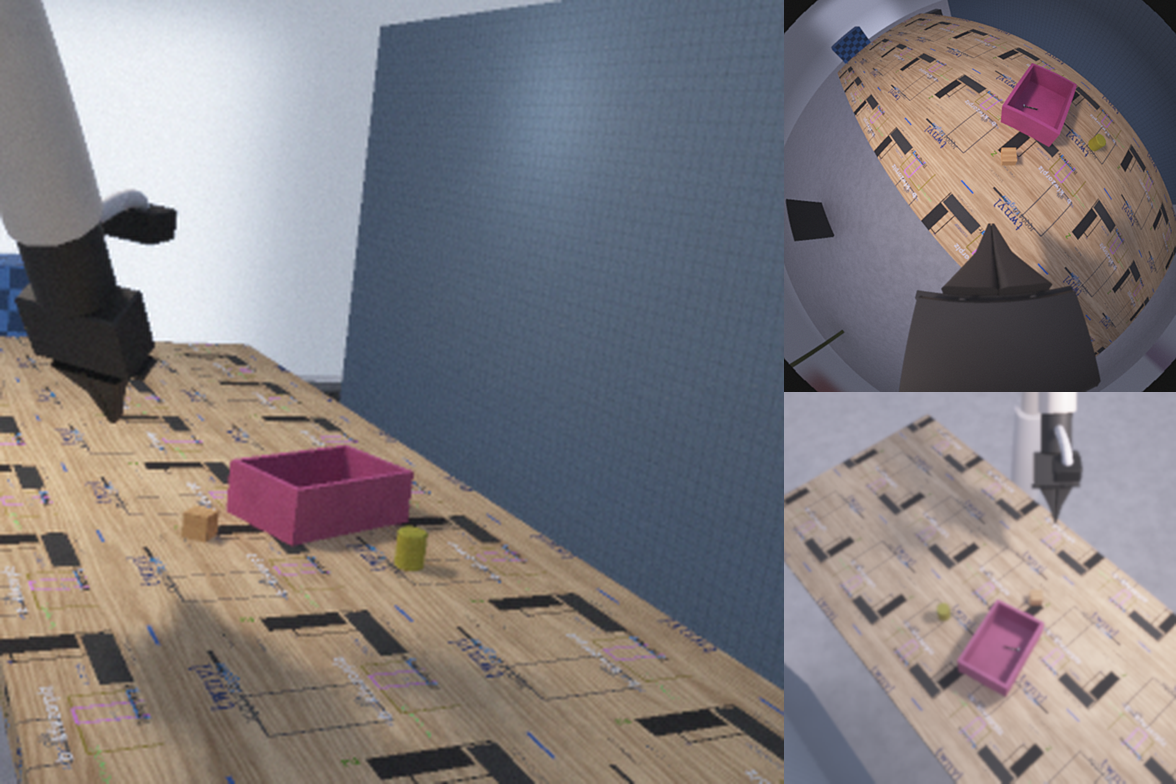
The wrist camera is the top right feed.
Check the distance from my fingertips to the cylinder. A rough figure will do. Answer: 25 centimeters
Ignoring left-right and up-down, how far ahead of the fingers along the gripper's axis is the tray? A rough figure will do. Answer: 22 centimeters
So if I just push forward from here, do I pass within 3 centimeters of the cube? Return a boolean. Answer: False
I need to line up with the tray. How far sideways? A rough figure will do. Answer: 11 centimeters right
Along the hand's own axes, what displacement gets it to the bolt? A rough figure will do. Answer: 8 centimeters right, 10 centimeters up, 20 centimeters forward
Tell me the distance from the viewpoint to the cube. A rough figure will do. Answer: 23 centimeters
